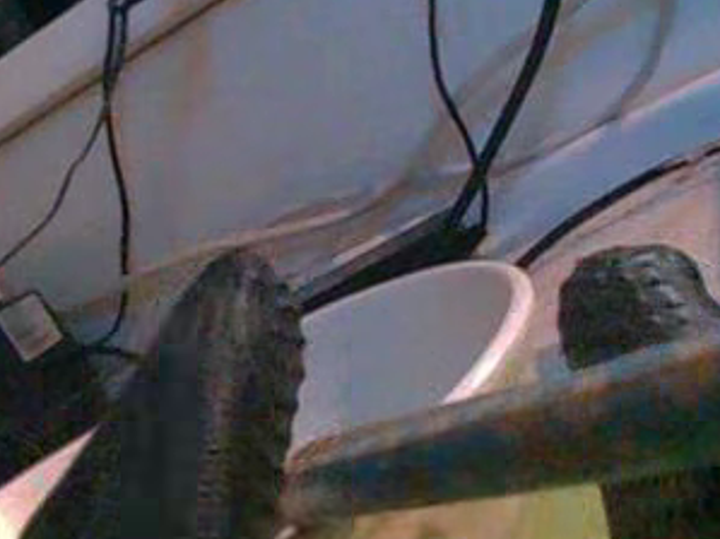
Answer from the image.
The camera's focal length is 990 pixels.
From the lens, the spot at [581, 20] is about 477 mm away.
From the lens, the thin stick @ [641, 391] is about 66 mm away.
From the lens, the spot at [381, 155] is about 526 mm away.
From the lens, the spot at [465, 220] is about 516 mm away.
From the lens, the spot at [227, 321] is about 86 mm away.
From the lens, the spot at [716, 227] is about 377 mm away.
